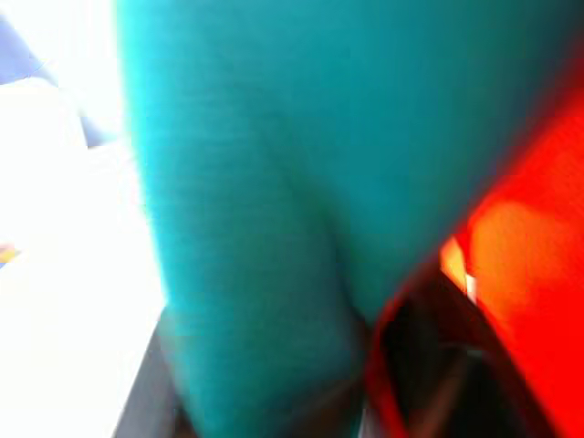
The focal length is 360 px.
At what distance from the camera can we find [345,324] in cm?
6.0

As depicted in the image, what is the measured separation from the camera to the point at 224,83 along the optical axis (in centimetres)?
5.8

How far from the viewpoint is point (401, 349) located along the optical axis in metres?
0.063

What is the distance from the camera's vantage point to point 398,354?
0.209 ft

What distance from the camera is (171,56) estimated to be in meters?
0.055

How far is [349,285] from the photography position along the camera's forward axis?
0.202ft

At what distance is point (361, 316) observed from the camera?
64mm

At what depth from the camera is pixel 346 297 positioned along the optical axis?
0.061 meters

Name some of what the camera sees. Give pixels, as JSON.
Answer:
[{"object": "teal strap", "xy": [255, 228]}]

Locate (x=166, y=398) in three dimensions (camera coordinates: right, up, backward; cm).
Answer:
(-2.0, -2.9, -5.8)

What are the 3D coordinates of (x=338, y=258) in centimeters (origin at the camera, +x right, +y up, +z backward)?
(0.9, -0.7, -6.0)
